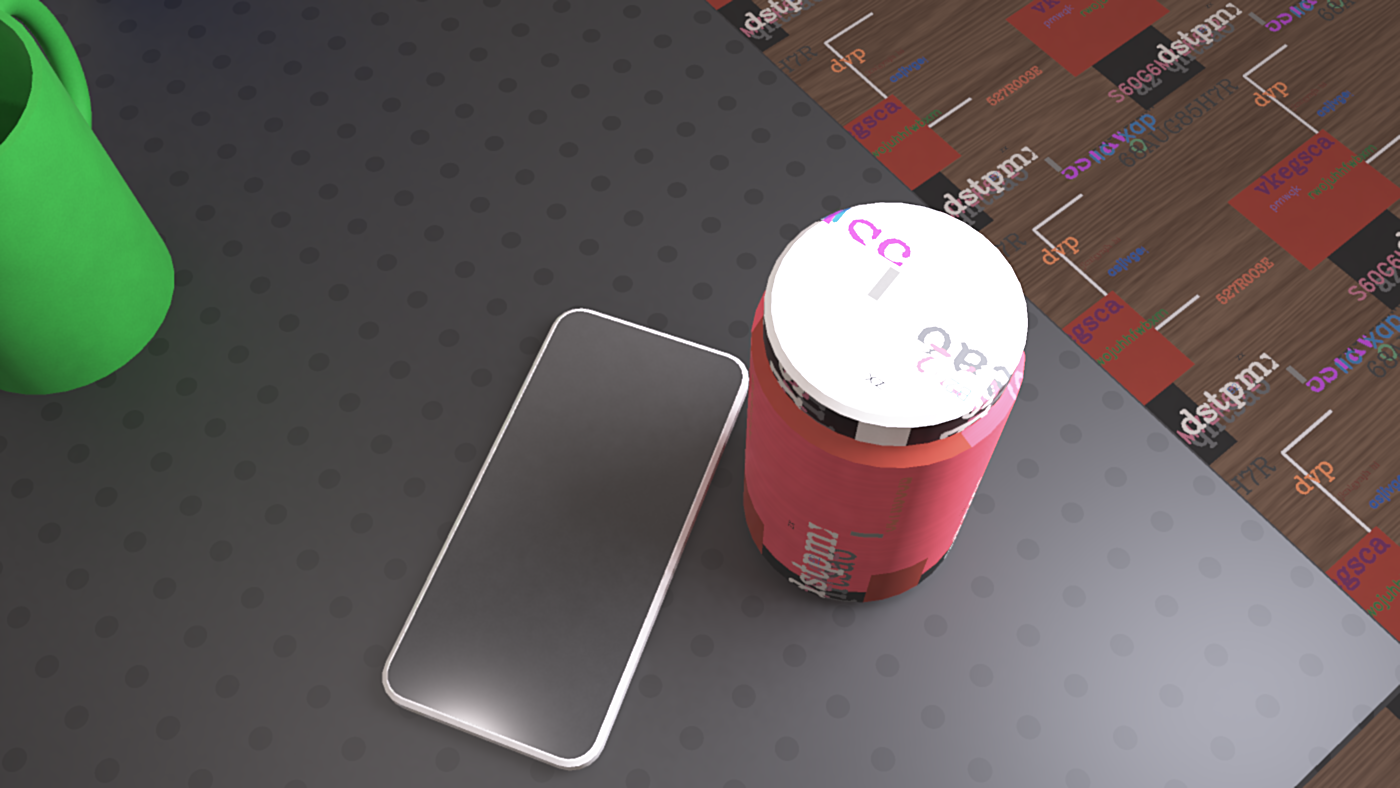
### How long does the phone @ (569, 540) measure from end to end in mm? Just the number.
157

### would the jar @ (877, 396) be more than 140 mm across
no

### Can you tell how far the phone @ (569, 540) is from the camera in mm? Just the number.
453

### Report the point-to-point distance between the jar @ (877, 396) and the phone @ (569, 540). Give it in mm. Just the number.
155

